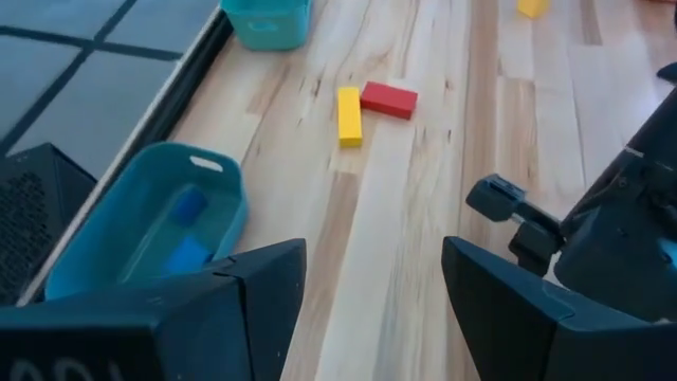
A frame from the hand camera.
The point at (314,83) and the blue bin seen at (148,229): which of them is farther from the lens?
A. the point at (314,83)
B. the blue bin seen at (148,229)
A. the point at (314,83)

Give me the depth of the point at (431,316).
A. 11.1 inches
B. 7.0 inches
A. 11.1 inches

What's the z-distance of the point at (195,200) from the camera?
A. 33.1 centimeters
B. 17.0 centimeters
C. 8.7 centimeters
A. 33.1 centimeters

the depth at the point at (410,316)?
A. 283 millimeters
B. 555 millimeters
A. 283 millimeters

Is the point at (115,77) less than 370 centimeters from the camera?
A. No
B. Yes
B. Yes

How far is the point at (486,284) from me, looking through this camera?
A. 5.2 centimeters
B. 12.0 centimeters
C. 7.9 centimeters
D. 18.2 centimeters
C. 7.9 centimeters

